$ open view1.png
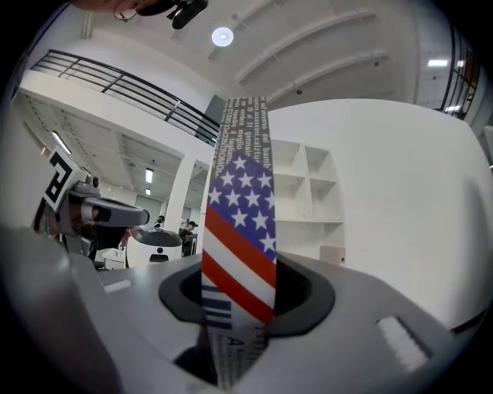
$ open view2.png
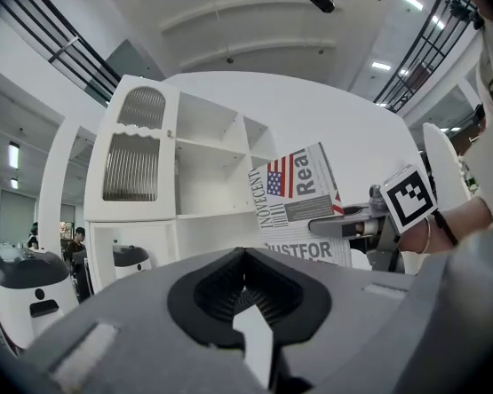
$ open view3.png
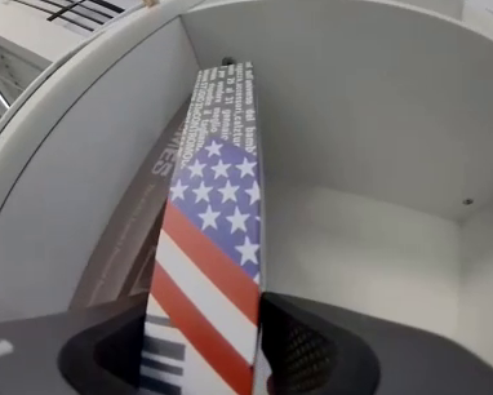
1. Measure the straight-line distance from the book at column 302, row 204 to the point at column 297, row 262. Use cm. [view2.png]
16.8
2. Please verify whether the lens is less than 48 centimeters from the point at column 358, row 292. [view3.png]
Yes
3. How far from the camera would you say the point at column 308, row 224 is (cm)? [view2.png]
23.0
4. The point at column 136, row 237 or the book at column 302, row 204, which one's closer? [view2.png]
book at column 302, row 204
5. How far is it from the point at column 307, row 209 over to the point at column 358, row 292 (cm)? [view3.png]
12.8
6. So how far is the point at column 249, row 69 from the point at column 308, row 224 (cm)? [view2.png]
455.8
